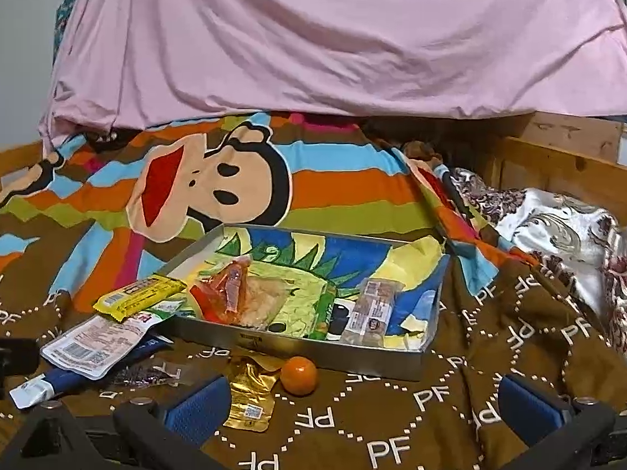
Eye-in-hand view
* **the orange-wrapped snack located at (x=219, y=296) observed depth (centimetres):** 43
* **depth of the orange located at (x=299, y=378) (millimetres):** 349
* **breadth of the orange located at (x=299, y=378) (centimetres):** 3
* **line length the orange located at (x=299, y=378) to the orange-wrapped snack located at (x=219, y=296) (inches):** 6
